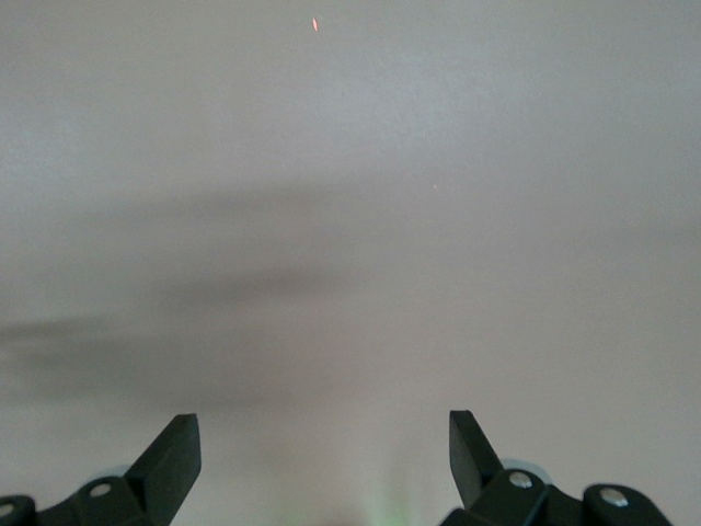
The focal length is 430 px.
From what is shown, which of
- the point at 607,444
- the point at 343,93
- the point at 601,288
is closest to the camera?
the point at 343,93

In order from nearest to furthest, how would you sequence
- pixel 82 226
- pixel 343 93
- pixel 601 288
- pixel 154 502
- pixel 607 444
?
pixel 154 502
pixel 343 93
pixel 82 226
pixel 601 288
pixel 607 444

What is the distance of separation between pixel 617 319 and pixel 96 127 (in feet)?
2.35

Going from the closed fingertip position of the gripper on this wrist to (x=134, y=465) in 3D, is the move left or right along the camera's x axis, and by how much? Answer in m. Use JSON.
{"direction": "left", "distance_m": 0.051}

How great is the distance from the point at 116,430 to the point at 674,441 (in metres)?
0.83

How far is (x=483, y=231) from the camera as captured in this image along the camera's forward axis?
1.785ft

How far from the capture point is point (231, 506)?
0.65m

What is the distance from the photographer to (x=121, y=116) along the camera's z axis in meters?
0.49

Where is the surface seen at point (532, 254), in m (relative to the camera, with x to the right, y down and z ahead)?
(0.236, -0.013, 0.555)

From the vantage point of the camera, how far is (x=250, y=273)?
0.55 metres

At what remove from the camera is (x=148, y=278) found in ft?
1.80

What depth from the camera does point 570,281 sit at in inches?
22.28

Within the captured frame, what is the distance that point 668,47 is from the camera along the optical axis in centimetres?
49.0

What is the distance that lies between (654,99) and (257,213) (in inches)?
19.69

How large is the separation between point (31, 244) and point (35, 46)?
0.23 meters

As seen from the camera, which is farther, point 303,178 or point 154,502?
point 303,178

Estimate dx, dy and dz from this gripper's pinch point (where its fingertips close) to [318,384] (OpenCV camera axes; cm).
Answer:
(-3.9, 10.8, 43.3)

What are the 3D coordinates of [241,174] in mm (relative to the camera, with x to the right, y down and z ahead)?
(-136, -109, 515)

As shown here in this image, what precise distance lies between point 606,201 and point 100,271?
2.152 feet

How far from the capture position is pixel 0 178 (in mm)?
507

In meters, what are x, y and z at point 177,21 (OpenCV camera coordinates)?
(-0.195, -0.271, 0.467)

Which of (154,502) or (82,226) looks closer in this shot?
(154,502)

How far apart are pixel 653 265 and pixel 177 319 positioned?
641 millimetres

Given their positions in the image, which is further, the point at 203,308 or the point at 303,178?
the point at 203,308

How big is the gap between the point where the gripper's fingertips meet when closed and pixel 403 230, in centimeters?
39.8

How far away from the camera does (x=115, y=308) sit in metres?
0.56

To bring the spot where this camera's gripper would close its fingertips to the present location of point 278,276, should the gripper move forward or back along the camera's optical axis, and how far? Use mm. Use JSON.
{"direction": "forward", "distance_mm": 388}
